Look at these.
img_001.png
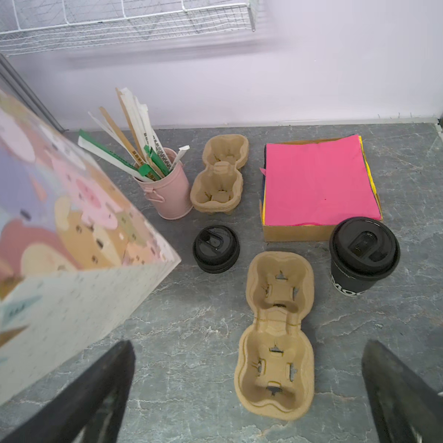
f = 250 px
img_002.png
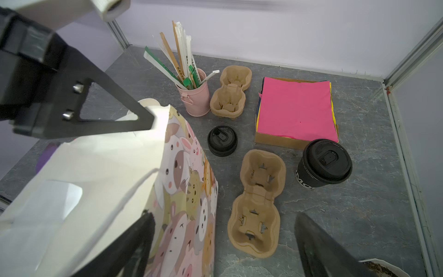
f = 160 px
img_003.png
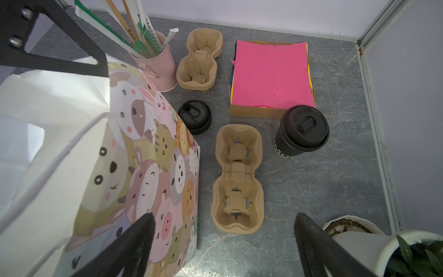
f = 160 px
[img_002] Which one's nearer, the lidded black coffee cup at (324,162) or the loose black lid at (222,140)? Out of the lidded black coffee cup at (324,162) and the loose black lid at (222,140), closest to the camera is the lidded black coffee cup.
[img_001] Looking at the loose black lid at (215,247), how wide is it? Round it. The real-world width of the loose black lid at (215,247) is close to 9 centimeters.
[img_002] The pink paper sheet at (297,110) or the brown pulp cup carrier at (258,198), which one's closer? Checking the brown pulp cup carrier at (258,198) against the pink paper sheet at (297,110), the one with less depth is the brown pulp cup carrier.
